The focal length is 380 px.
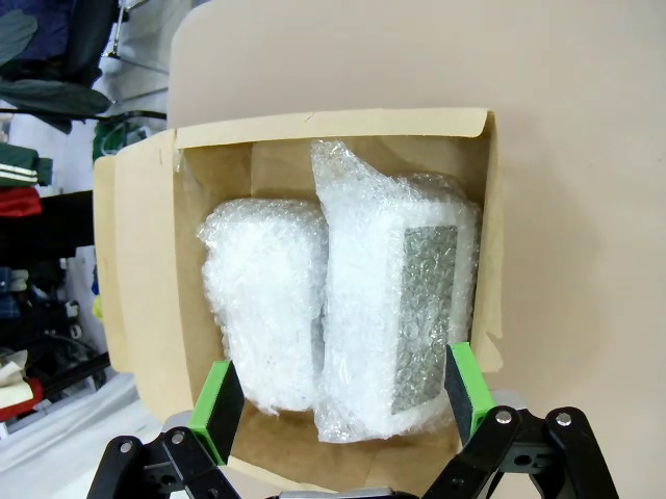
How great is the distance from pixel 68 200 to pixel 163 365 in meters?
1.122

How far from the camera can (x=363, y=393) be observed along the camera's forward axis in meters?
0.199

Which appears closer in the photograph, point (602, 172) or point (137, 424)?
point (602, 172)

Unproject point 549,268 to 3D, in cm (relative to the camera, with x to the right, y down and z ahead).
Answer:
(14.4, 0.9, 22.7)

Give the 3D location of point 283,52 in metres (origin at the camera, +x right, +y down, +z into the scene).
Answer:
(-0.041, -0.163, 0.272)

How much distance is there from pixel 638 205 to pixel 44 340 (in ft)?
8.141

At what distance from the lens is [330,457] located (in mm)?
249

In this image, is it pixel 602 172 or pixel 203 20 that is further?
pixel 203 20

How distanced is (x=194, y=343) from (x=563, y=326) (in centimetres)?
25.9

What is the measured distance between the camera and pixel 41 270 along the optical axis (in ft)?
5.962

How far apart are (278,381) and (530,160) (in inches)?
8.85

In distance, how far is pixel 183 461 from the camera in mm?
84

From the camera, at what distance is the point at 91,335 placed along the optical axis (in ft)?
6.169

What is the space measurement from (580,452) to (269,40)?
1.072ft

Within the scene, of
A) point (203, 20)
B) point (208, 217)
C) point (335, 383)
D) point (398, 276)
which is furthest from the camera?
point (203, 20)

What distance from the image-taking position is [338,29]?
0.252 metres

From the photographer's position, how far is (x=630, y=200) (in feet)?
0.645

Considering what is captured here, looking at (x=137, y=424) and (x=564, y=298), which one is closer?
(x=564, y=298)

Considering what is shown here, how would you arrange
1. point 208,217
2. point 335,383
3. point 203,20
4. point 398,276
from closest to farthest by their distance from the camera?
point 398,276 → point 335,383 → point 208,217 → point 203,20

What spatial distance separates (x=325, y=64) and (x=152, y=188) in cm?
15.6

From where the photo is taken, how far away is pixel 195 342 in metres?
0.249

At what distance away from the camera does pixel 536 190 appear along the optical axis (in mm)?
222

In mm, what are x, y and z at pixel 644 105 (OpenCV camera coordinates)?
(210, -102, 179)
